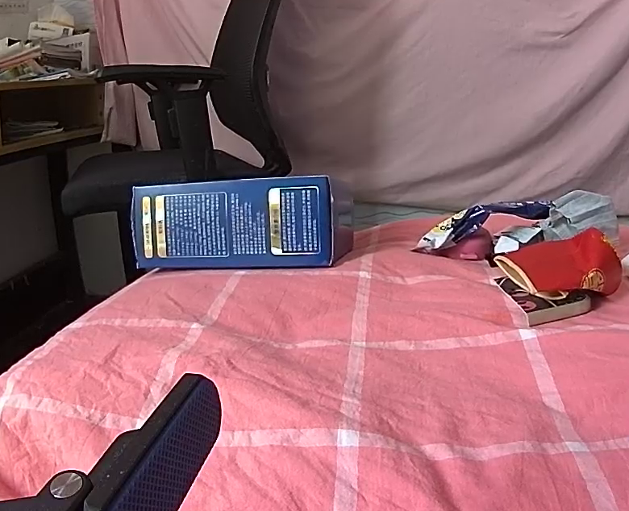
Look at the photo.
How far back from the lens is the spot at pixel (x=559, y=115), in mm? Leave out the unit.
1095
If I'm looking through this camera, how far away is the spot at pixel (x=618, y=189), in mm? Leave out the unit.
1135
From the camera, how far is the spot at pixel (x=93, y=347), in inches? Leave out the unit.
11.4
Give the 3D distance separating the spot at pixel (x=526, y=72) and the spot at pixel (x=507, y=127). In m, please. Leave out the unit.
0.152
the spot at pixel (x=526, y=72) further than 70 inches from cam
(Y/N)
N
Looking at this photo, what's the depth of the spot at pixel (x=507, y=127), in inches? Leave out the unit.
44.8
